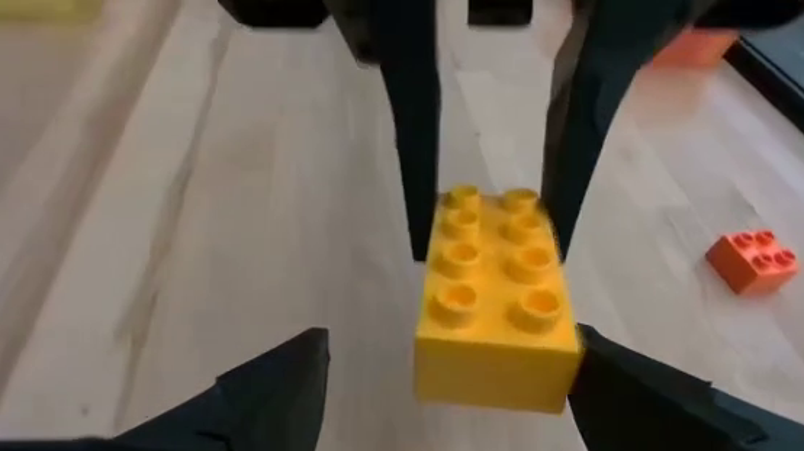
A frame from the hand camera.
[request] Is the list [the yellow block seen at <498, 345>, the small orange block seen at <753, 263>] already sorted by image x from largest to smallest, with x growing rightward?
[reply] no
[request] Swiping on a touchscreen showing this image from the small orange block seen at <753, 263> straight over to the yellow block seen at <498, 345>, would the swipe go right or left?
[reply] left
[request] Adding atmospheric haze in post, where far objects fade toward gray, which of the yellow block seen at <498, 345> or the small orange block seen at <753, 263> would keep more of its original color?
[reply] the yellow block
